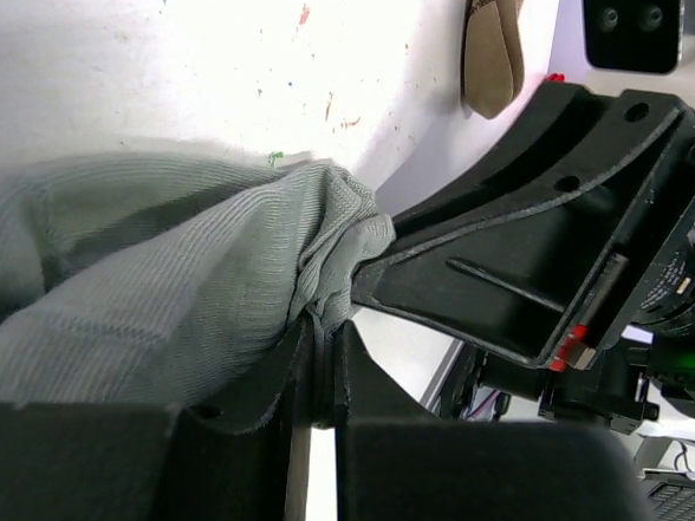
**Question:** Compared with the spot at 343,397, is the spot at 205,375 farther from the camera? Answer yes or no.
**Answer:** yes

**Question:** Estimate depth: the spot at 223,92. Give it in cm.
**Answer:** ~10.6cm

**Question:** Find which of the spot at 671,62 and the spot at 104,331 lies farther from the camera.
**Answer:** the spot at 671,62

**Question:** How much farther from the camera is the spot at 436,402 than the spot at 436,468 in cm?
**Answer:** ~33.6cm

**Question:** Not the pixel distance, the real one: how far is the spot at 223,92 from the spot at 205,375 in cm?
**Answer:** ~6.6cm

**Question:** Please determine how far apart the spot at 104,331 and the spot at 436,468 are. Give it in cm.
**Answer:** ~6.5cm

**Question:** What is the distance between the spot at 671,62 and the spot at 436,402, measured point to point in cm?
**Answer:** ~27.3cm

